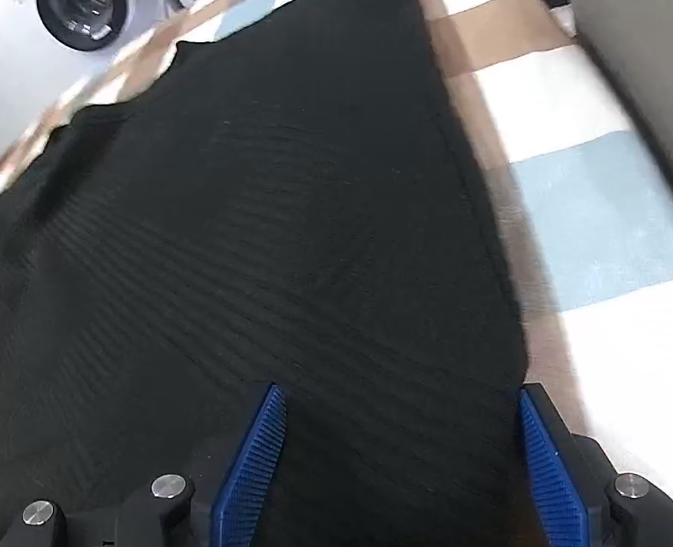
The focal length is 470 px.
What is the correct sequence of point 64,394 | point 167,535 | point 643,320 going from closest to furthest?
point 167,535 < point 643,320 < point 64,394

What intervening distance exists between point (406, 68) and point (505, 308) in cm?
12.8

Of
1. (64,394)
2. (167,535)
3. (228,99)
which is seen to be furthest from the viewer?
(228,99)

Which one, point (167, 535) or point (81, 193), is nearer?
point (167, 535)

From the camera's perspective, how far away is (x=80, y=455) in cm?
17.0

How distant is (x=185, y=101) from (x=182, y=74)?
0.045m

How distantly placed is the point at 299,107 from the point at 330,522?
0.179 meters

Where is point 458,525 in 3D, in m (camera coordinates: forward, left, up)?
(0.102, -0.029, -0.062)

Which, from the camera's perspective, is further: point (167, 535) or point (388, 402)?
point (388, 402)

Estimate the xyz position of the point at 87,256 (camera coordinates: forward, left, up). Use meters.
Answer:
(0.242, 0.142, 0.010)

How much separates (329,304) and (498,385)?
0.060m

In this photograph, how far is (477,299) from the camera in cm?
13.2

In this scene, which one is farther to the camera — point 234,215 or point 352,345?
point 234,215

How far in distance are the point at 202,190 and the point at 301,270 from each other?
0.282 ft

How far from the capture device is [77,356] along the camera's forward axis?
7.96 inches

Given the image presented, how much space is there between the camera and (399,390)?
0.127 metres

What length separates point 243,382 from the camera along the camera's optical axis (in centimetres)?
15.1

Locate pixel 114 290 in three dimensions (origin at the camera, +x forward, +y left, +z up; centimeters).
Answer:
(21.2, 10.8, -0.8)

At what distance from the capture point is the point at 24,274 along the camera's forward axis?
282mm

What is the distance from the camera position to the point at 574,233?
134 mm

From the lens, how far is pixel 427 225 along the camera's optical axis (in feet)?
0.500

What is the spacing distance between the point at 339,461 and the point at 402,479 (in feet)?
0.063

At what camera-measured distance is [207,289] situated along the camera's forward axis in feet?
0.593
